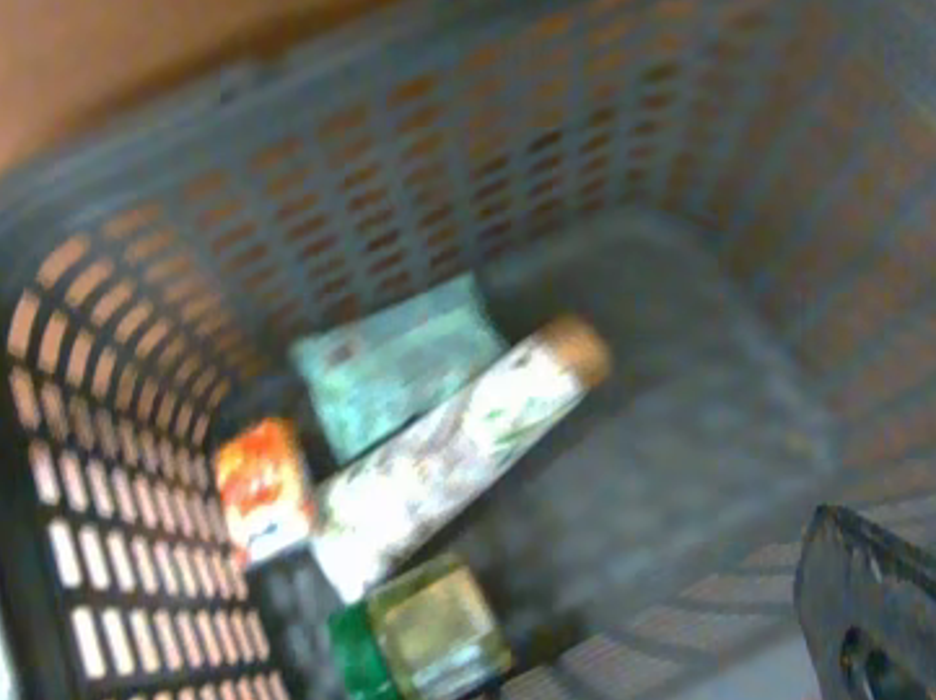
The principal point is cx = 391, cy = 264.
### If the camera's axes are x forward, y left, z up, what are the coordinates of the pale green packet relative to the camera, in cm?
[53.1, -0.1, -6.3]

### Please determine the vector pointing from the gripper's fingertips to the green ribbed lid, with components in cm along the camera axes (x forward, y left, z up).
[35.7, 1.8, -17.4]

